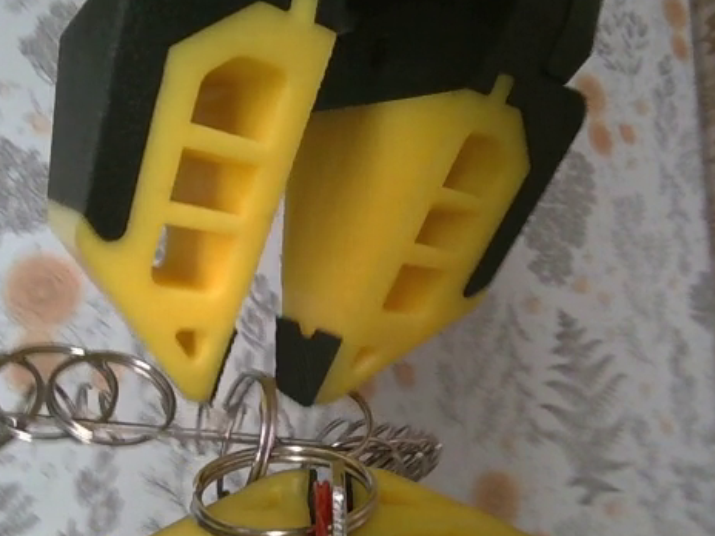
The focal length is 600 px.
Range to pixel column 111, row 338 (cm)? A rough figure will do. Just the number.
34
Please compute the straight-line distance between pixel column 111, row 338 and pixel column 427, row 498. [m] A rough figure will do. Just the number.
0.30
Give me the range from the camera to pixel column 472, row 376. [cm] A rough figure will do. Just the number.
45
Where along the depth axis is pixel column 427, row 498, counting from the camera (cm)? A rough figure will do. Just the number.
8
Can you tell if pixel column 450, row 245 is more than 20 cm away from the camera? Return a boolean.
false
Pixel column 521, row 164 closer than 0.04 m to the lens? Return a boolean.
false
